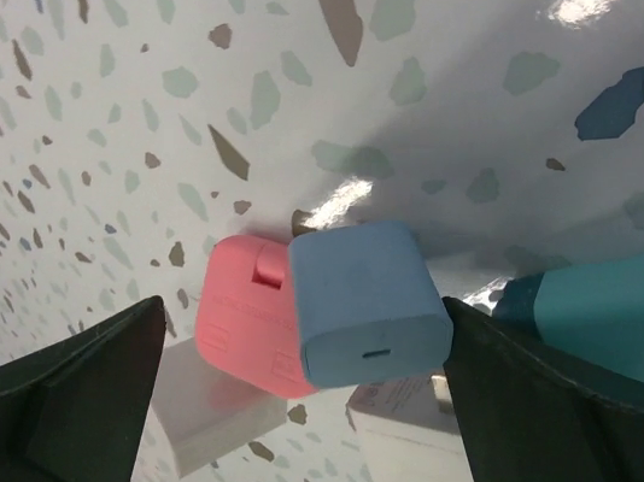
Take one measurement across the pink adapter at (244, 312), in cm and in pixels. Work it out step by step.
Actual size: about 6.1 cm
Opposite edges: (229, 238), (260, 387)
Size in the image = sqrt((260 - 229)^2 + (387 - 238)^2) = 152 px
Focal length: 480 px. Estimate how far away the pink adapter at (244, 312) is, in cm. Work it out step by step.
Depth = focal length * actual size / size in the image = 480 * 6.1 / 152 = 19.3 cm
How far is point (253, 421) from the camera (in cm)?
21.0
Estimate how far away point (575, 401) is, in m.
0.074
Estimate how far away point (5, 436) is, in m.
0.071
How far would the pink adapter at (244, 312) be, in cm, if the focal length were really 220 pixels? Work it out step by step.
Depth = focal length * actual size / size in the image = 220 * 6.1 / 152 = 8.8 cm
